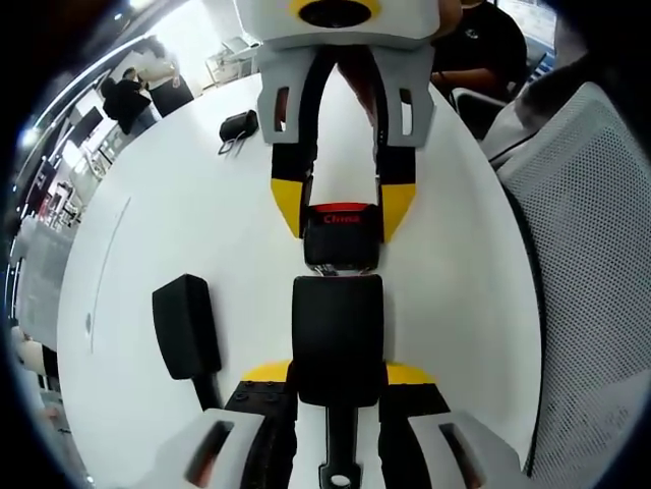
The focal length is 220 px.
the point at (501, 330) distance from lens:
12 cm
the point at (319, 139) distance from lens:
21 cm
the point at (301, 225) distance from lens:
15 cm
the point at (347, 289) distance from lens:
11 cm
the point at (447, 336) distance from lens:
13 cm
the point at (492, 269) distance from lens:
14 cm
